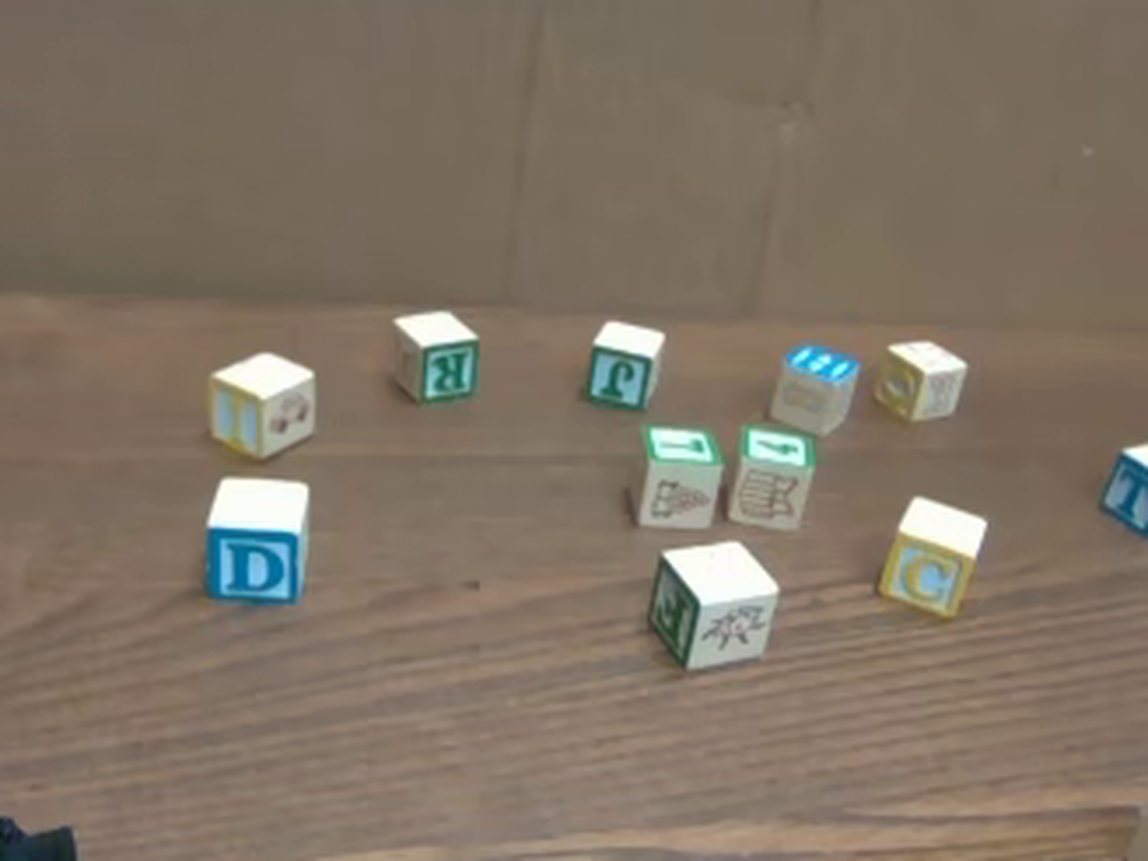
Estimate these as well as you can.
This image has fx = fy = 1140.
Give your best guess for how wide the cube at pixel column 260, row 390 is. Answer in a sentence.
The span of the cube at pixel column 260, row 390 from edge to edge is 4.0 cm.
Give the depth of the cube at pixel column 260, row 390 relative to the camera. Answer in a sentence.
The cube at pixel column 260, row 390 is at a depth of 44.7 cm.
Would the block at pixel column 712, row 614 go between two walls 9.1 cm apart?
yes
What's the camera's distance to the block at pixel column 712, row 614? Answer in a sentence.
Seen from the camera, the block at pixel column 712, row 614 lies at a depth of 37.3 cm.
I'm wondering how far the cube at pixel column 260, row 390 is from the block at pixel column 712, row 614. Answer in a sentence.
The block at pixel column 712, row 614 and the cube at pixel column 260, row 390 are 20.2 cm apart.
